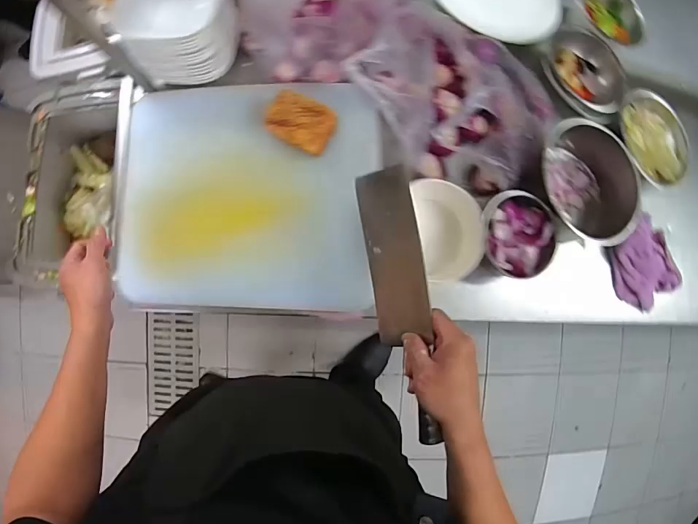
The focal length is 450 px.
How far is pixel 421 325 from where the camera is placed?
1.590 feet

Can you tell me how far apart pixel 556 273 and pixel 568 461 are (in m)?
1.354

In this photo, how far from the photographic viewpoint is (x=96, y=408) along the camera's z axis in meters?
0.413

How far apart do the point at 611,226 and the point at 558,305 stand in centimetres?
18.8

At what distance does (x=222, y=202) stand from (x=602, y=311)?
665 mm

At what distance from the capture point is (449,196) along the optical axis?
651 mm

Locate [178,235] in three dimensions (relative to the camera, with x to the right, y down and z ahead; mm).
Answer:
(-254, -43, 639)

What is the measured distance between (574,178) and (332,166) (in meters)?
0.416

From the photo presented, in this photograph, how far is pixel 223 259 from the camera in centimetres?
64.2

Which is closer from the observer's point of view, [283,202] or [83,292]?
[83,292]

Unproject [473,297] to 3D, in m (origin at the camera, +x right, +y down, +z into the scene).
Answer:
(0.196, 0.051, 0.681)

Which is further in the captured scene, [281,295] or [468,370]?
[281,295]

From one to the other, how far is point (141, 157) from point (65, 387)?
0.389 metres

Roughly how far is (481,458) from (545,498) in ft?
5.190

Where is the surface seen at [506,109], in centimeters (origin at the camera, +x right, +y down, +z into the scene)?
(23.8, -22.0, 60.3)

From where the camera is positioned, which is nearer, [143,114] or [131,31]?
[131,31]

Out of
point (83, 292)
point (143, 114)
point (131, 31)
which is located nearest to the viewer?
point (83, 292)

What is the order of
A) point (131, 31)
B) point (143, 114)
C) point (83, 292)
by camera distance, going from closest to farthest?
point (83, 292) < point (131, 31) < point (143, 114)

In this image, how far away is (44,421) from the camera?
367 mm

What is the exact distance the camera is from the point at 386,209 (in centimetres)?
50.1

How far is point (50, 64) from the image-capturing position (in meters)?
0.890

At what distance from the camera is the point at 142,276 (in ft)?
2.079

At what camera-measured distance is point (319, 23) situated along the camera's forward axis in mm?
614
